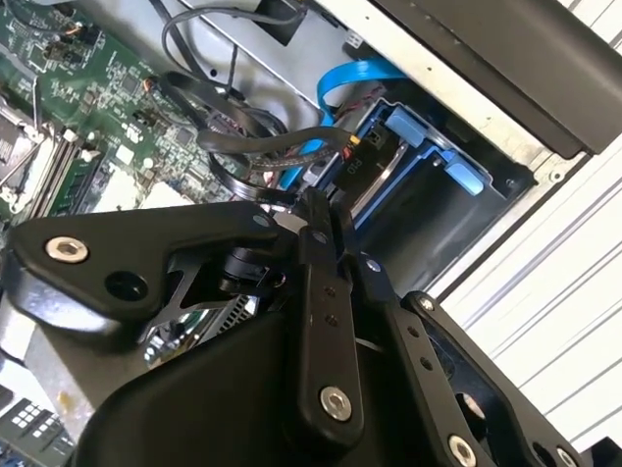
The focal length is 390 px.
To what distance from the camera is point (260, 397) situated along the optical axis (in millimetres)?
69

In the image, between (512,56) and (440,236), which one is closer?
(512,56)

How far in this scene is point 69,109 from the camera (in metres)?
0.322

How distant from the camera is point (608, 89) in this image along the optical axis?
13.2 centimetres

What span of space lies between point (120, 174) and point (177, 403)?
0.317 metres

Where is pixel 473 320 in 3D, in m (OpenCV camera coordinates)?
(0.146, 0.078, 0.348)

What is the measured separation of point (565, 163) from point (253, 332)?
12.8 centimetres

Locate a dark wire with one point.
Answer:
[263,145]

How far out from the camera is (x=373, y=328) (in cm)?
10.1

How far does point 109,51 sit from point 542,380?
46.5cm

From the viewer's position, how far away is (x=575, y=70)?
0.132m

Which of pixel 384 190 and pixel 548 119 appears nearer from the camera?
pixel 548 119

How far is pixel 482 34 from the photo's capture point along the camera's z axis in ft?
0.429

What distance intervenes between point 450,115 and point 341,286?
0.091m

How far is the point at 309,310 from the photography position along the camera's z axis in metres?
0.086

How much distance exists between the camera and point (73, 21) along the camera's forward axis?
29.7 cm

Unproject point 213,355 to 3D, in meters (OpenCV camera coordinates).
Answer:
(-0.018, 0.023, 0.072)

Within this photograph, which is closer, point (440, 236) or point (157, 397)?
point (157, 397)
